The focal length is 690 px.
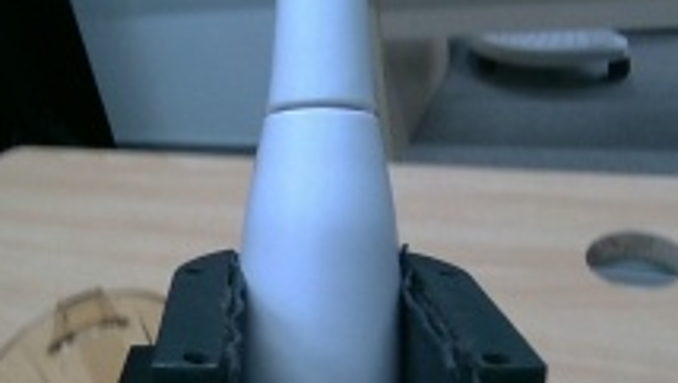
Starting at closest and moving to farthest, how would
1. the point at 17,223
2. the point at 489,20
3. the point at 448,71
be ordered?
1. the point at 17,223
2. the point at 489,20
3. the point at 448,71

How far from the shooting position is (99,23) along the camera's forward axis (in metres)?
1.586

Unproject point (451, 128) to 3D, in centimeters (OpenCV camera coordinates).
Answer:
(25.6, -14.3, 167.5)

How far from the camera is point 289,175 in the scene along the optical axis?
0.096 metres

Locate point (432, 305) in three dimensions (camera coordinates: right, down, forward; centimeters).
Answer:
(1.2, 1.5, 9.2)

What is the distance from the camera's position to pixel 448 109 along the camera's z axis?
5.737 ft

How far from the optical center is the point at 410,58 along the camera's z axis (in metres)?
1.627

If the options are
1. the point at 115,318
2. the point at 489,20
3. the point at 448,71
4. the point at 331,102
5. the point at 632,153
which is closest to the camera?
the point at 331,102

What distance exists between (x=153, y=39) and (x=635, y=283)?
1378mm

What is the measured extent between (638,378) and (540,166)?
3.942ft

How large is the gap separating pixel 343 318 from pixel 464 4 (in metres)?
1.333

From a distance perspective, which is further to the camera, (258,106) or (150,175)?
(258,106)

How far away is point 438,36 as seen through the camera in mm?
1402

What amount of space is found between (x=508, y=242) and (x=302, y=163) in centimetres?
33.6

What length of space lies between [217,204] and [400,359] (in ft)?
1.354

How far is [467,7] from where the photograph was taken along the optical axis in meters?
1.355

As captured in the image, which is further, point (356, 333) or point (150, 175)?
point (150, 175)

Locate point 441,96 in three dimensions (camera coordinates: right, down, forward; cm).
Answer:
(25.3, -23.5, 182.2)

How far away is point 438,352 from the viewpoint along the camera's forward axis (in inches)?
3.26

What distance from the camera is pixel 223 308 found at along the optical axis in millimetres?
86

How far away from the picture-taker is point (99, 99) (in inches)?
61.02

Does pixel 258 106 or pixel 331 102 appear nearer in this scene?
pixel 331 102
